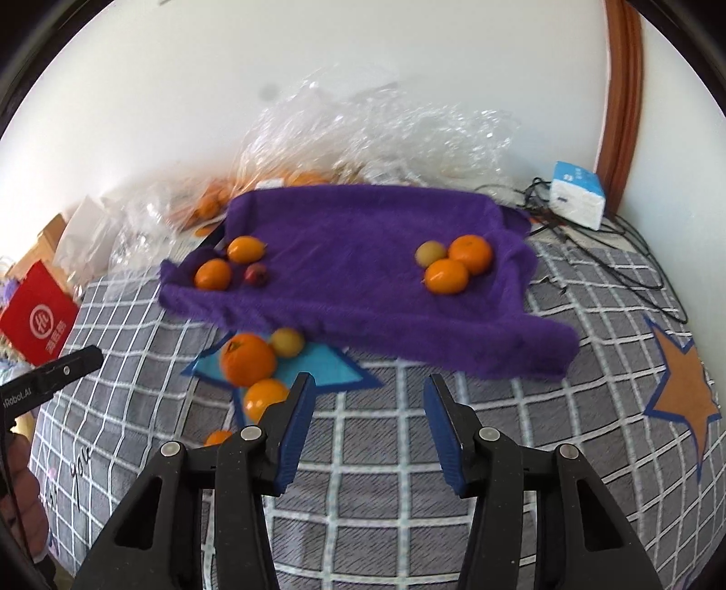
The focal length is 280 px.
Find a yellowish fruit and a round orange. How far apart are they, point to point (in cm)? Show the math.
Yellowish fruit: at (286, 341), depth ≈ 20.2 cm
Round orange: at (447, 277), depth ≈ 22.2 cm
Gap in the image plane ≈ 13.6 cm
Depth gap = 22.2 - 20.2 = 2.0 cm
Straight-line distance = √(gap in the image plane² + depth gap²) = √(13.6² + 2.0²) = 13.7 cm
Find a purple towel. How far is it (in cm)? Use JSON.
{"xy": [346, 277], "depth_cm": 26.1}
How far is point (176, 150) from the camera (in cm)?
39.7
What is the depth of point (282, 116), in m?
0.333
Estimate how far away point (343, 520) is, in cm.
13.1
